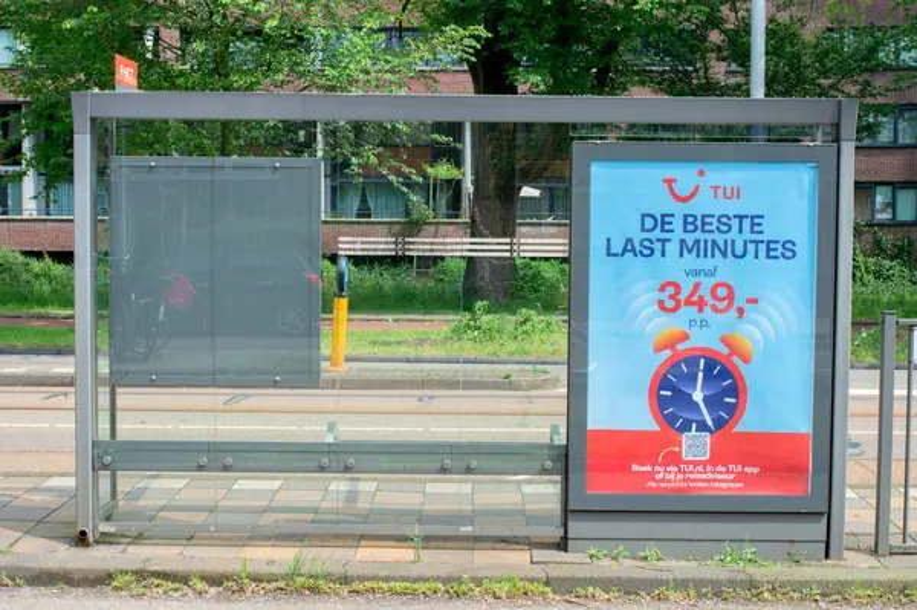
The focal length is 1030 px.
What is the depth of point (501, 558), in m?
5.895
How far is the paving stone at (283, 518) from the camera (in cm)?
629.7
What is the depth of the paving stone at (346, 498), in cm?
619.1
